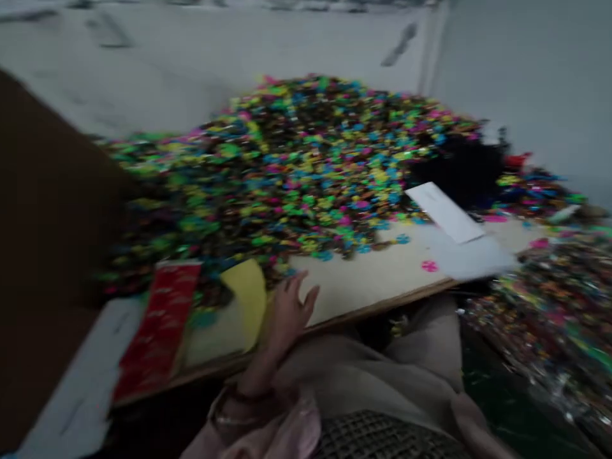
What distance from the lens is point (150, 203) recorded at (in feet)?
2.584

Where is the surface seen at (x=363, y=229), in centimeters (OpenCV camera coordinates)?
(18.3, 0.2, 63.7)

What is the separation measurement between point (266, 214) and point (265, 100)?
2.165ft

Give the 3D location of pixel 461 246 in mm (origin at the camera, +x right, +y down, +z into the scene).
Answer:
(484, 71, 531)

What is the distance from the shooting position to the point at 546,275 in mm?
298

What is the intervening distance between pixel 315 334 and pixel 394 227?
452mm

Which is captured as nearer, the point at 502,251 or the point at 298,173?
the point at 502,251

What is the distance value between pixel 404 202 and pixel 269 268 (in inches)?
20.20

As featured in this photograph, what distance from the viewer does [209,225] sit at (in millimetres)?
686

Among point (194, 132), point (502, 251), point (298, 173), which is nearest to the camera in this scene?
point (502, 251)

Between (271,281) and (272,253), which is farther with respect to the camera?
(272,253)

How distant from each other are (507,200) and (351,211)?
557 mm

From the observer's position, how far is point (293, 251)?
68.4cm

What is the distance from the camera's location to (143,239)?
2.587 ft

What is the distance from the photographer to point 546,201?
1.583 ft

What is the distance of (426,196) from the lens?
2.011 ft

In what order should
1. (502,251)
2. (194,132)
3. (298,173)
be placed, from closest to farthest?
(502,251) → (298,173) → (194,132)

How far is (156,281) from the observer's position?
0.652 m

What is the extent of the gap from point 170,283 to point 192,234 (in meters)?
0.170

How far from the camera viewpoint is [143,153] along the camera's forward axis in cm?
113.2

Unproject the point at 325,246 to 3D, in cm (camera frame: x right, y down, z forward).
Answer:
(6.1, 6.7, 63.3)

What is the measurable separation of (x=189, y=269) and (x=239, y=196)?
1.011 ft

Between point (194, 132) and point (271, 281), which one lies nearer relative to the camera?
point (271, 281)
